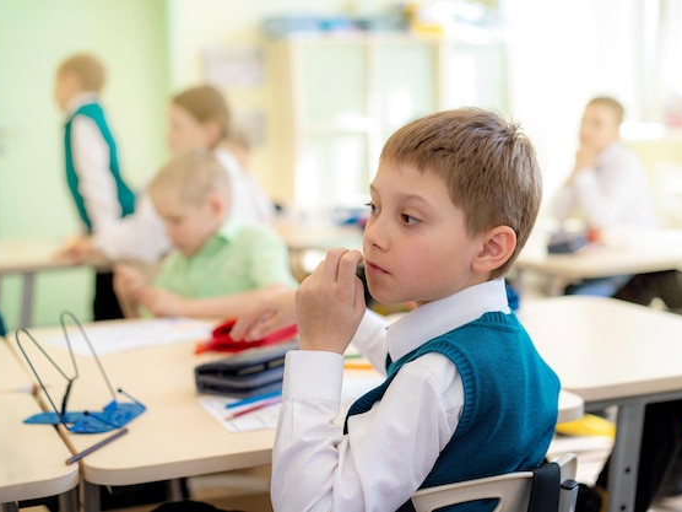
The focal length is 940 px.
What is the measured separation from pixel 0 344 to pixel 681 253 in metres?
2.59

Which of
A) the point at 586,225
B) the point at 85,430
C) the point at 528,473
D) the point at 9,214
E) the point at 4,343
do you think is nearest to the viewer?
the point at 528,473

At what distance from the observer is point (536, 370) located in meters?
1.30

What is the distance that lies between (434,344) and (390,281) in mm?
104

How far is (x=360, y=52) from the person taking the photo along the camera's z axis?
6546mm

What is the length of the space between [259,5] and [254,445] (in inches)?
215

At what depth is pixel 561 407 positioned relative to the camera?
1597mm

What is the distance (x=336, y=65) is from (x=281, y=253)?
4.08 meters

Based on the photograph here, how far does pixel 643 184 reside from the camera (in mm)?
4526

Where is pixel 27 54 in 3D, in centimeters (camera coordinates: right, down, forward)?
(-202, -130, 611)

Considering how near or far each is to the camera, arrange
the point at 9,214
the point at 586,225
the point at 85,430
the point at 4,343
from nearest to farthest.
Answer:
the point at 85,430, the point at 4,343, the point at 586,225, the point at 9,214

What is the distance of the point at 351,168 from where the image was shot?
6.64 metres

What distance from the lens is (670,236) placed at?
4.05 meters

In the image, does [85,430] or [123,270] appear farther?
[123,270]

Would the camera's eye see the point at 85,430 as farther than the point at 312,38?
No

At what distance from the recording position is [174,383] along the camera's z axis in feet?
5.91

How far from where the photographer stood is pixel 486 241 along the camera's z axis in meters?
1.28

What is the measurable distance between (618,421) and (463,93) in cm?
519

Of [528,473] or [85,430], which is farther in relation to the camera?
[85,430]

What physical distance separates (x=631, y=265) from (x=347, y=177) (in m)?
3.40

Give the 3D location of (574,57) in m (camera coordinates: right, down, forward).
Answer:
(1.62, -1.38, 6.53)

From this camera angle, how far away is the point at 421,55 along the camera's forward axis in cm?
669

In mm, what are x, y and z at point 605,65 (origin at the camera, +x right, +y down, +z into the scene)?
(1766, -1270, 6281)
